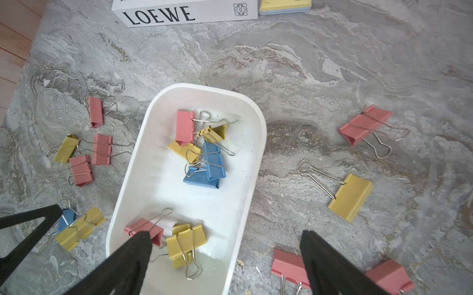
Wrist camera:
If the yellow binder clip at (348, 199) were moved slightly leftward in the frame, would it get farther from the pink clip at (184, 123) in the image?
no
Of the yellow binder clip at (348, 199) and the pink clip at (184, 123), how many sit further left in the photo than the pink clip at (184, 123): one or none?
none
